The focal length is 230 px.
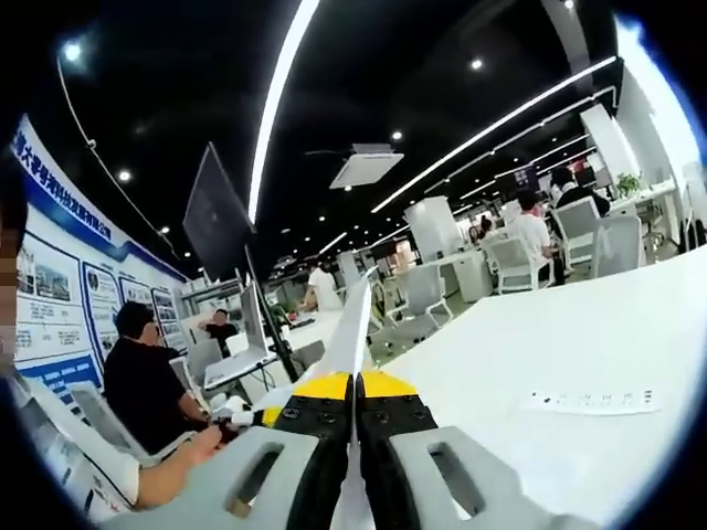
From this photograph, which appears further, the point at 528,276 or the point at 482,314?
the point at 528,276

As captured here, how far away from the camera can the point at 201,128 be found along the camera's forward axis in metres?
1.723

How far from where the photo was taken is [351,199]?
4989mm

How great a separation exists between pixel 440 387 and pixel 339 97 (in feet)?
9.033

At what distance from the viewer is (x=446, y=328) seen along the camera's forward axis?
2.591ft

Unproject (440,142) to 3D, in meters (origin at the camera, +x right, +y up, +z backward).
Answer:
(1.572, 2.285, -3.597)

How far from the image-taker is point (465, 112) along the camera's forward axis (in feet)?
8.967

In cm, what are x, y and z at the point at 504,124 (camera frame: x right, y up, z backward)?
(291.3, 279.3, -315.7)

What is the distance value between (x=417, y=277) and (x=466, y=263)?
125.9 centimetres

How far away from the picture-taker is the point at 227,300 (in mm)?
4491

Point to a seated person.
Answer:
(144, 381)

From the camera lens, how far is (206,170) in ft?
2.060

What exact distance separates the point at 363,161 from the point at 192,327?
4356 millimetres

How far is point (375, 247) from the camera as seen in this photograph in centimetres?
512.6

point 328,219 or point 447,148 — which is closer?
point 447,148

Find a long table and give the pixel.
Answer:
(552,364)

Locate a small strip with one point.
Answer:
(591, 400)

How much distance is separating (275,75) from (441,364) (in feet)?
6.407

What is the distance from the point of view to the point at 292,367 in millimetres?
841

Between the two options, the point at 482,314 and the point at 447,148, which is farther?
the point at 447,148
